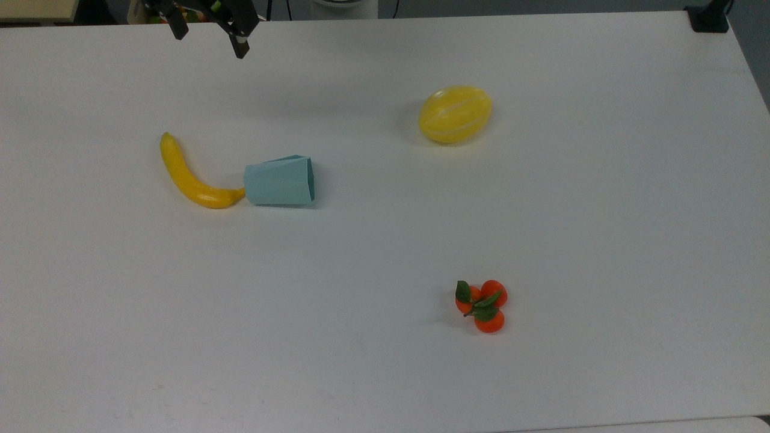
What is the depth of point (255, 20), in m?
0.64
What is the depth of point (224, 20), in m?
0.63
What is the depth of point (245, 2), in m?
0.61
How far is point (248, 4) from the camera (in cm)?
61.8
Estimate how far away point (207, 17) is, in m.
0.62
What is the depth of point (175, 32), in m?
0.69
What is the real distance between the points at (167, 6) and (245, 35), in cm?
10.3
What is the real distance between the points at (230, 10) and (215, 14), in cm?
2.9
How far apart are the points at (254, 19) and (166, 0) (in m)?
0.10
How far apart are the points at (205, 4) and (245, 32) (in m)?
0.05
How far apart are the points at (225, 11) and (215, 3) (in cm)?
1.4
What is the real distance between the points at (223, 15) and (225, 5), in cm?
3.0
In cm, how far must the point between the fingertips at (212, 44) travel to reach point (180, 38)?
4.5
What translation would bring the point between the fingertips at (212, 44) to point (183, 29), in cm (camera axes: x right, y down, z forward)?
-3.9, -2.1, 0.5
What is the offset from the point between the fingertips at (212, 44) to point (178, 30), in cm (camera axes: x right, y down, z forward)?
-4.2, -1.7, -0.4
